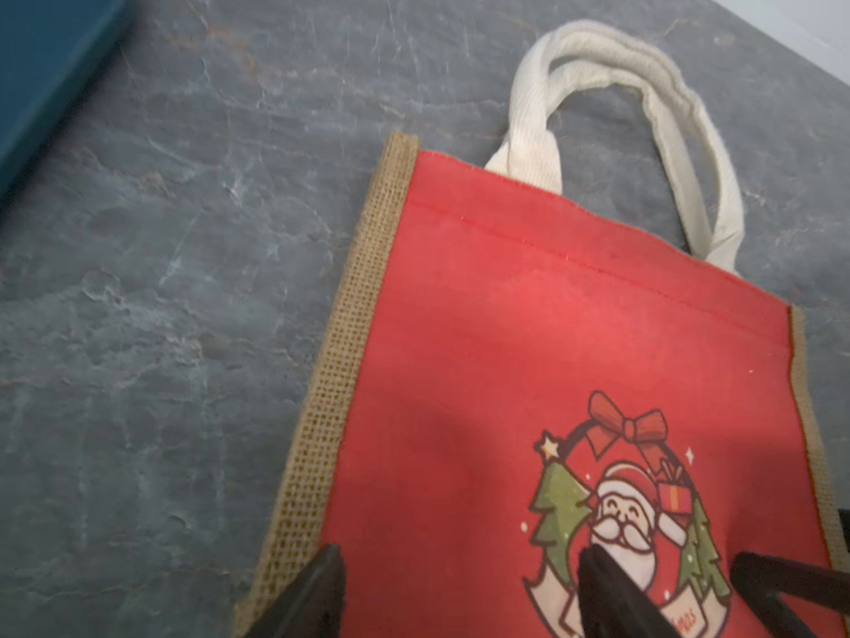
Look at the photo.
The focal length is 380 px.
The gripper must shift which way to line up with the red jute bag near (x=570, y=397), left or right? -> right
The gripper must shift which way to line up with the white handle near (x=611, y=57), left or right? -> right
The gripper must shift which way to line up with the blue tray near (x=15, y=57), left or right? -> left
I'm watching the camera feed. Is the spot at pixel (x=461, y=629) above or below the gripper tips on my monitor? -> below
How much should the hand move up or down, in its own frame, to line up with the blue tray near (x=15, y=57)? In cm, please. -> up 11.3 centimetres
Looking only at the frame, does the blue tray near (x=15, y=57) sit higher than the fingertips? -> yes
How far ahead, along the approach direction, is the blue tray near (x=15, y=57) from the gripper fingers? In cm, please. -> 10.6 centimetres
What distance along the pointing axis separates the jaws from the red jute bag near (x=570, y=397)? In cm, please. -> 7.2 centimetres
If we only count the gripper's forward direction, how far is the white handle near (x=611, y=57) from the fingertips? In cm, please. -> 21.9 centimetres
